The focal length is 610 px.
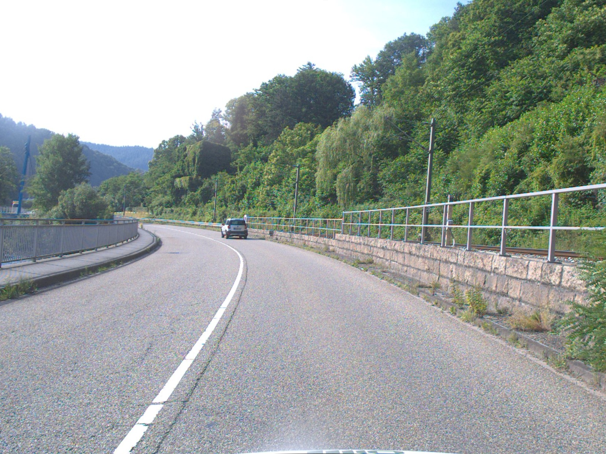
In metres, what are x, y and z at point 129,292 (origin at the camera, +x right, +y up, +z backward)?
(-3.72, -1.34, -13.27)

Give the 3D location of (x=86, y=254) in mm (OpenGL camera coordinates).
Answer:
(-7837, -963, -22480)

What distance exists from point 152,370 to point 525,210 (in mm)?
24384

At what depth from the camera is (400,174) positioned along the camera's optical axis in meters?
53.0

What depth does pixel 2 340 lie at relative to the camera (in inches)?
308

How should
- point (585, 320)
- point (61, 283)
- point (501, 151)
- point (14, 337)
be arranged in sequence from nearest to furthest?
point (585, 320), point (14, 337), point (61, 283), point (501, 151)

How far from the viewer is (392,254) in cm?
1989

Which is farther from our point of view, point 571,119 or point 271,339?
point 571,119

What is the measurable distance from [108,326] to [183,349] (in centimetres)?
214

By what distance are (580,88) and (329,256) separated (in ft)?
50.0

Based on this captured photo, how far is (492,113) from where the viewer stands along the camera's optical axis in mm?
48201

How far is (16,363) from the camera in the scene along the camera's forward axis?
6426 mm

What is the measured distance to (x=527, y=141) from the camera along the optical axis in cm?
3365

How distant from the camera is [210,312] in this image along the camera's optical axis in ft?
34.5

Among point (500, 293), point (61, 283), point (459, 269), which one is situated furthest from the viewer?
point (61, 283)

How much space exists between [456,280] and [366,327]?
10.8 ft

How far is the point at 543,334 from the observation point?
7958 millimetres

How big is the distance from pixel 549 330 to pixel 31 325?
7.27 metres

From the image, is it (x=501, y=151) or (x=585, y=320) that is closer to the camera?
(x=585, y=320)

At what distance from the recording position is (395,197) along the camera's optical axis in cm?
5560

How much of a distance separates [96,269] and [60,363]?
12648 mm

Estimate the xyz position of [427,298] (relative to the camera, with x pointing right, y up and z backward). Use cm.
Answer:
(259, -143, -1270)

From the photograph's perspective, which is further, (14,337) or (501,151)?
(501,151)
